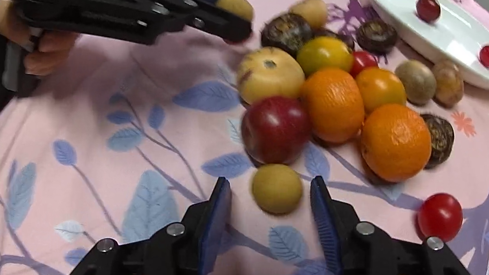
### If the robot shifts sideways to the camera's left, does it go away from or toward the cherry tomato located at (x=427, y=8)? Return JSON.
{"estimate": "away from"}

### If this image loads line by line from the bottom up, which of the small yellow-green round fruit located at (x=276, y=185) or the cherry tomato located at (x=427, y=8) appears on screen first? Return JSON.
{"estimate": "the small yellow-green round fruit"}

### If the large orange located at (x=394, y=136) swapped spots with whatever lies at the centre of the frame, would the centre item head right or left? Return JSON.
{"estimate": "right"}

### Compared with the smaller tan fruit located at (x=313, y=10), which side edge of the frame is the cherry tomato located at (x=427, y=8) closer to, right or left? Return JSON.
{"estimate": "right"}

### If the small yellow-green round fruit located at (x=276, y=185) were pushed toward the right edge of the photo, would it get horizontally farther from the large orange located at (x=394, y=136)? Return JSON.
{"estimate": "no"}

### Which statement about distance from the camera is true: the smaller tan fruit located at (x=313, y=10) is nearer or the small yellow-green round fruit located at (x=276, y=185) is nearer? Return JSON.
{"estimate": "the small yellow-green round fruit is nearer"}

